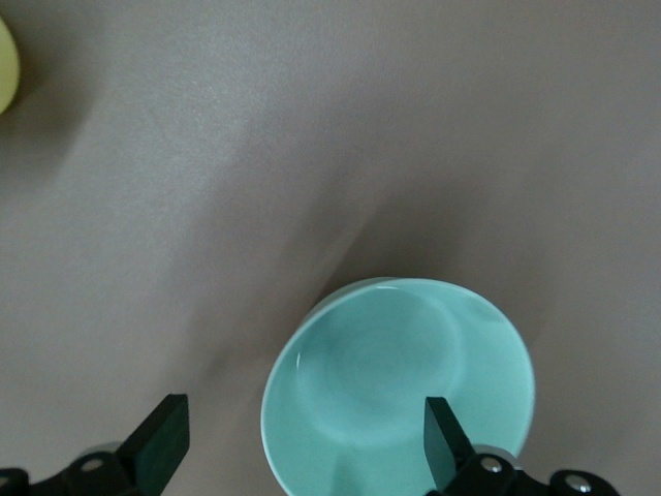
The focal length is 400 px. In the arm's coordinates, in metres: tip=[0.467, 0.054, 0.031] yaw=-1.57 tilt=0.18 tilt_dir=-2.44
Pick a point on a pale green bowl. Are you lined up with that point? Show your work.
Pale green bowl: at (388, 343)
Spot straight below the gripper: (304, 365)
Gap right in the image ≈ 0.042 m
Gap up in the image ≈ 0.008 m
Image right, in the arm's axes = (cos(yaw), sin(yaw)) = (cos(-1.57), sin(-1.57)) = (0.001, -1.000)
Image up, in the arm's axes = (-sin(yaw), cos(yaw)) = (1.000, 0.001)
Move = gap right × image right + gap up × image up = 0.042 × (0.001, -1.000) + 0.008 × (1.000, 0.001) = (0.008, -0.042) m
New position = tip + move = (0.467, 0.054) + (0.008, -0.042) = (0.475, 0.012) m
Length of the move = √(0.008² + (-0.042)²) = 0.043 m
Lined up (within 0.02 m)? 0.043 ≥ 0.02, so no
